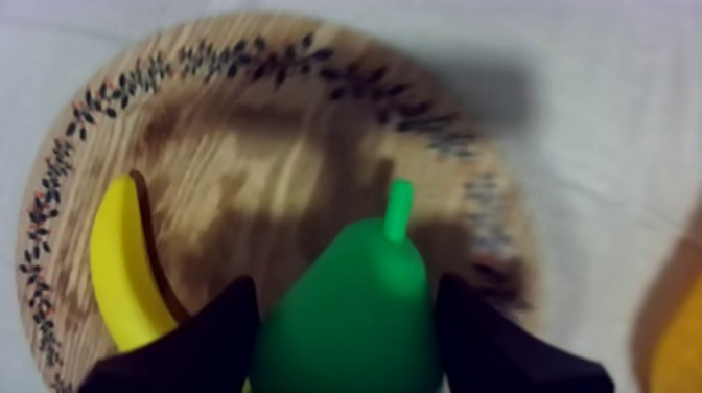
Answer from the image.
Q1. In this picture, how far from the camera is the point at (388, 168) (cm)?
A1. Roughly 18.1 cm.

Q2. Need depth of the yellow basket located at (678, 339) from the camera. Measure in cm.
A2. Roughly 18.6 cm.

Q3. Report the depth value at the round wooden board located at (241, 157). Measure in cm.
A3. Roughly 18.6 cm.

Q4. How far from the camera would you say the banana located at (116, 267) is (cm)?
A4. Roughly 16.0 cm.

